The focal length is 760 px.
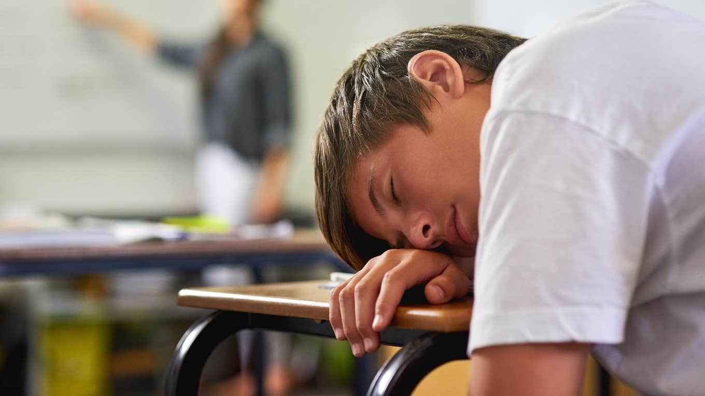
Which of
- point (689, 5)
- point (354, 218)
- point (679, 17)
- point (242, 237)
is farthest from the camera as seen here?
point (242, 237)

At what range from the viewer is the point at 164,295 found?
10.9 feet

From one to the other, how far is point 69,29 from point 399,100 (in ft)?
10.5

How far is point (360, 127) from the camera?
773 mm

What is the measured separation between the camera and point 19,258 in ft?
5.16

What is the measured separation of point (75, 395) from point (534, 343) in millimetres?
2802

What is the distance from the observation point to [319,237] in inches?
84.1

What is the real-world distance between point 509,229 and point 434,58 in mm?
314

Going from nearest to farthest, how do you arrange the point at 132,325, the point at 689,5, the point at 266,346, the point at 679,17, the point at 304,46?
the point at 679,17 → the point at 689,5 → the point at 266,346 → the point at 132,325 → the point at 304,46

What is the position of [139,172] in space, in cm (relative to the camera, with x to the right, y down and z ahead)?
(-101, -12, 361)

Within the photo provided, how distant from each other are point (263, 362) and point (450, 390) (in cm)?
148

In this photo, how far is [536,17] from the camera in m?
2.48

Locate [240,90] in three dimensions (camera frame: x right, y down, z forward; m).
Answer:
(-0.53, -0.51, 3.58)

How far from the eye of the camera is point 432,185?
2.36ft

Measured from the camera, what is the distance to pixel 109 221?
349 centimetres

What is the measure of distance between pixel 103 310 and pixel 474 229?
268 centimetres

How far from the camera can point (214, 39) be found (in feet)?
12.1

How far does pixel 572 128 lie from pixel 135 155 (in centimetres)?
332

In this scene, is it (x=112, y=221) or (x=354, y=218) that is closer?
(x=354, y=218)

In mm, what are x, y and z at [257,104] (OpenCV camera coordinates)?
(-454, -450, 3645)

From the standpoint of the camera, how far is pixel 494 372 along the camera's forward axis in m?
0.51

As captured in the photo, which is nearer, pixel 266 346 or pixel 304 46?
pixel 266 346

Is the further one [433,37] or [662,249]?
[433,37]
